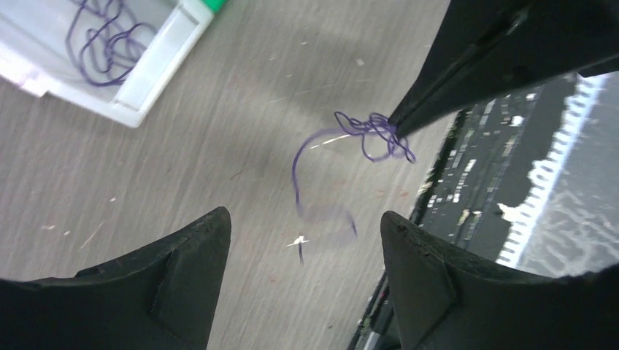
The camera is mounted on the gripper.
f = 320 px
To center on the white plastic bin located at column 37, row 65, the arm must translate left.
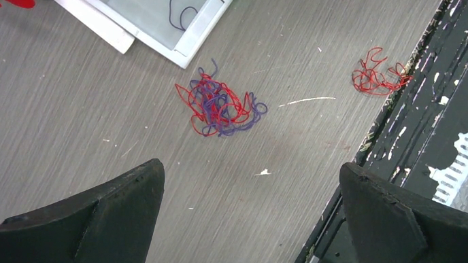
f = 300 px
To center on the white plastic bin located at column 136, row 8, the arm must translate left.
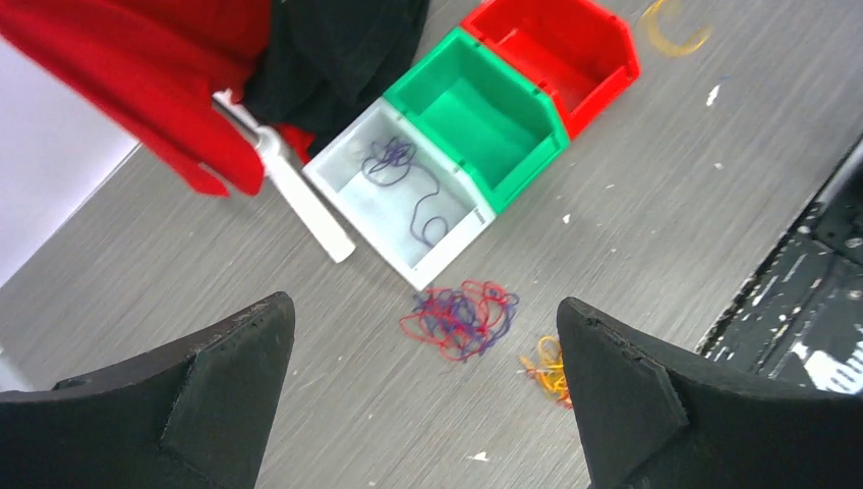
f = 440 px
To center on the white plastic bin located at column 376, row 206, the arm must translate left.
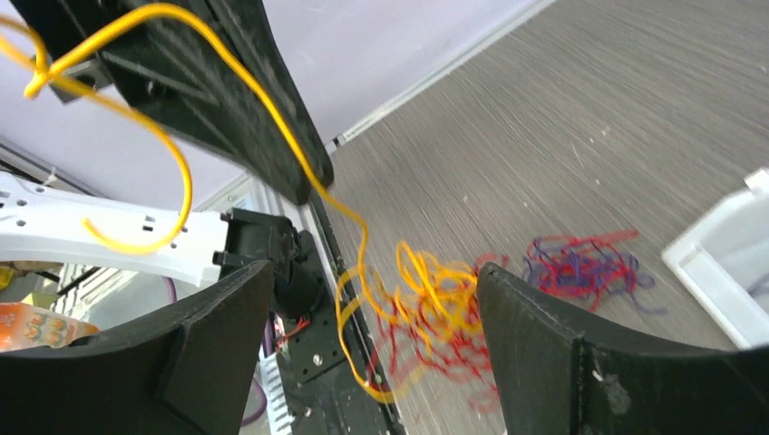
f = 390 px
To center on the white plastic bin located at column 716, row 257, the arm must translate right.
